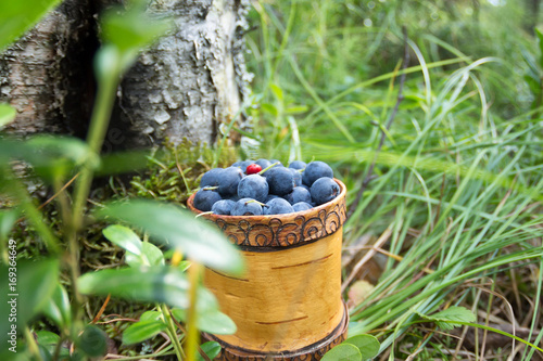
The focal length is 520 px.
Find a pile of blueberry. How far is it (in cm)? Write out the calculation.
Location: (265, 188)
Endpoints: (194, 195), (337, 183)
Apparent size = sqrt((337 - 194)^2 + (195 - 183)^2) = 144 px
Actual size: about 6.4 cm
Distance from the camera = focal length * actual size / apparent size = 520 * 6.4 / 144 = 23.1 cm
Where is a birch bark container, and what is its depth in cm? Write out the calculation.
Location: (283, 283)
Endpoints: (264, 359), (336, 179)
Apparent size = sqrt((336 - 264)^2 + (359 - 179)^2) = 194 px
Actual size: about 8.4 cm
Distance from the camera = focal length * actual size / apparent size = 520 * 8.4 / 194 = 22.5 cm
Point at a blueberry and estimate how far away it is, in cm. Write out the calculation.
Location: (247, 208)
Endpoints: (232, 208), (261, 207)
Apparent size = sqrt((261 - 232)^2 + (208 - 207)^2) = 29 px
Actual size: about 1.2 cm
Distance from the camera = focal length * actual size / apparent size = 520 * 1.2 / 29 = 21.5 cm
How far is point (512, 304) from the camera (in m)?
0.31
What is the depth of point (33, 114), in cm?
27.0
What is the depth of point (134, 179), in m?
0.30
